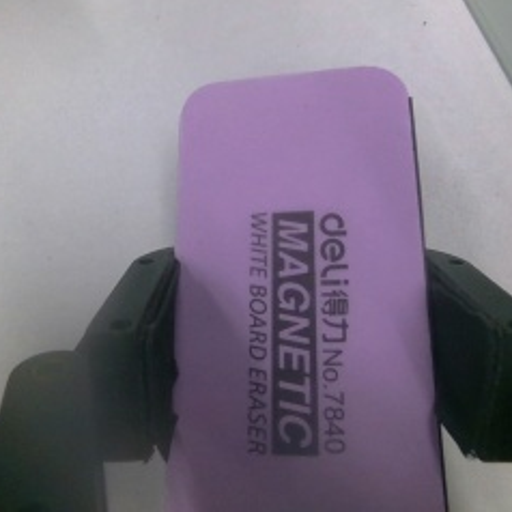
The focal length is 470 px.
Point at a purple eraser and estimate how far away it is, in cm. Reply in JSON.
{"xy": [306, 431], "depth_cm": 7.3}
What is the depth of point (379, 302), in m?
0.076
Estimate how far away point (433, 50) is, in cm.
14.7
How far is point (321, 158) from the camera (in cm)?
8.3
